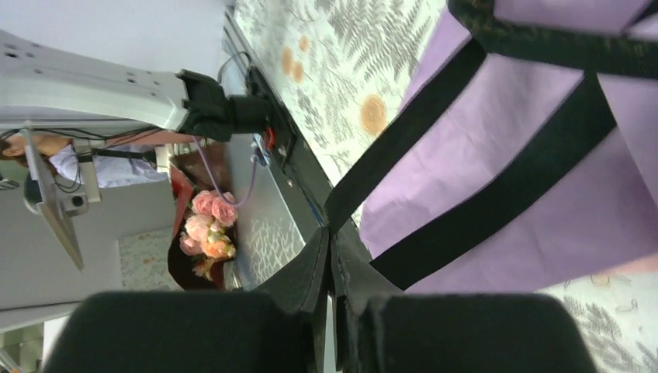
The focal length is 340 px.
[request] How do point 55,78 and point 80,131 compare, which is closer to the camera?
[reply] Point 55,78
[request] In this picture, how far from the camera is point 598,138? Roughly is fine.
[reply] 16 cm
[request] Can you estimate how far point 55,78 is from point 230,195? Roughly is fine.
[reply] 47 cm
[request] Which is closest to the camera between point 380,235 and point 588,121?
[reply] Point 588,121
